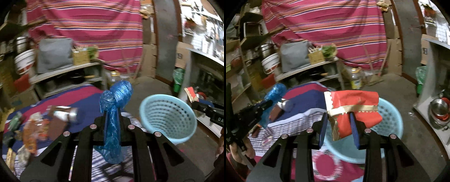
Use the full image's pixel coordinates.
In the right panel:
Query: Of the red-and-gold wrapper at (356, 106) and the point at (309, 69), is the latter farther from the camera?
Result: yes
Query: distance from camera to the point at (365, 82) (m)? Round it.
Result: 1.33
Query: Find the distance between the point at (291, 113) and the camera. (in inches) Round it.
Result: 14
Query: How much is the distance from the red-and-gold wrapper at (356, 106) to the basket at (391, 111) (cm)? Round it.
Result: 20
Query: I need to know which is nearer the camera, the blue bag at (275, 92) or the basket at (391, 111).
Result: blue bag
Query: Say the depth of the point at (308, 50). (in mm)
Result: 832
